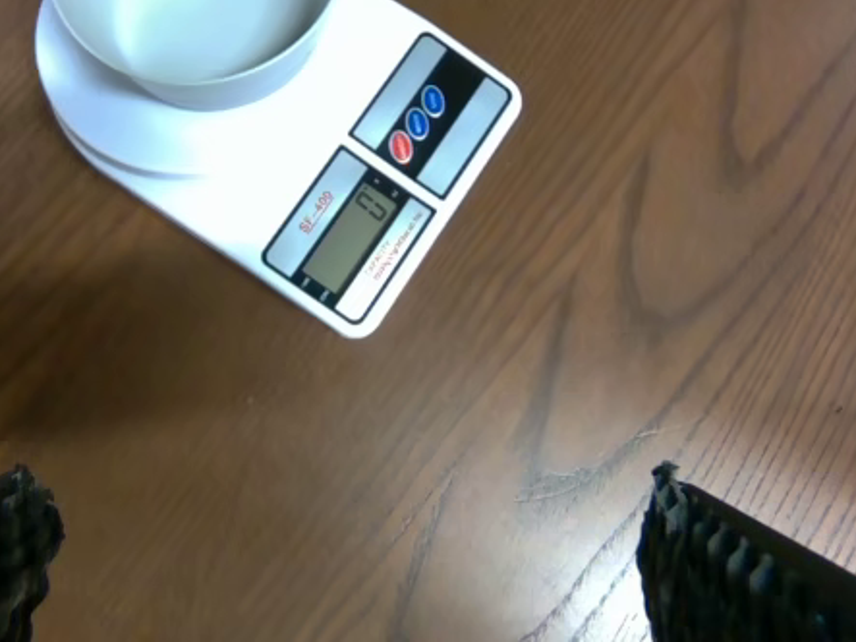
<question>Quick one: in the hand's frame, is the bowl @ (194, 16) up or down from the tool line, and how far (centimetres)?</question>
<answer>It's 6.0 centimetres up.</answer>
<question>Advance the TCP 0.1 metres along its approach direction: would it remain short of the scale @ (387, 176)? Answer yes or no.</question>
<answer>yes</answer>
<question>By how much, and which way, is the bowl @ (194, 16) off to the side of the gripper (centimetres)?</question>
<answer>Roughly 7.2 centimetres left.</answer>
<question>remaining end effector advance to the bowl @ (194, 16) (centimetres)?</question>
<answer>Still 24.1 centimetres.</answer>
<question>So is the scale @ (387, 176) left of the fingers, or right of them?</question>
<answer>Going by the photo, right.</answer>
